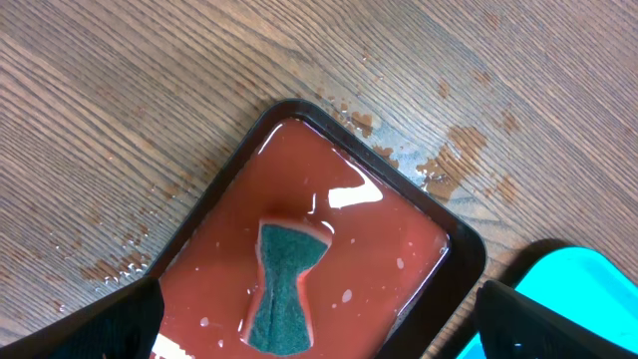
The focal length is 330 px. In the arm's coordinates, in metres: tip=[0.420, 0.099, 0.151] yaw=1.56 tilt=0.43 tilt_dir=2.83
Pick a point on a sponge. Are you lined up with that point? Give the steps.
Sponge: at (293, 244)
Spot straight below the gripper: (292, 214)
Gap right in the picture ~ 0.000 m
Gap up in the picture ~ -0.017 m
Picture right, in the arm's axes = (cos(yaw), sin(yaw)) = (cos(1.56), sin(1.56)) = (0.011, 1.000)
Picture up, in the arm's axes = (-sin(yaw), cos(yaw)) = (-1.000, 0.011)
Move = gap right * picture right + gap up * picture up = 0.000 * (0.011, 1.000) + (-0.017) * (-1.000, 0.011) = (0.017, 0.000) m
Goal = tip + move = (0.420, 0.099) + (0.017, 0.000) = (0.437, 0.099) m
Length of the move = sqrt(0.017**2 + 0.000**2) = 0.017 m
Lined up (within 0.02 m)? 0.017 < 0.02, so yes
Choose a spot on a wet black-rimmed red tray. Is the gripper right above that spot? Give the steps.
Wet black-rimmed red tray: at (451, 283)
Spot straight below the gripper: (292, 214)
Gap right in the picture ~ 0.124 m
Gap up in the picture ~ -0.053 m
Picture right, in the arm's axes = (cos(yaw), sin(yaw)) = (cos(1.56), sin(1.56)) = (0.011, 1.000)
Picture up, in the arm's axes = (-sin(yaw), cos(yaw)) = (-1.000, 0.011)
Move = gap right * picture right + gap up * picture up = 0.124 * (0.011, 1.000) + (-0.053) * (-1.000, 0.011) = (0.054, 0.123) m
Goal = tip + move = (0.420, 0.099) + (0.054, 0.123) = (0.474, 0.222) m
Length of the move = sqrt(0.054**2 + 0.123**2) = 0.134 m
Lined up (within 0.02 m)? 0.134 >= 0.02, so no
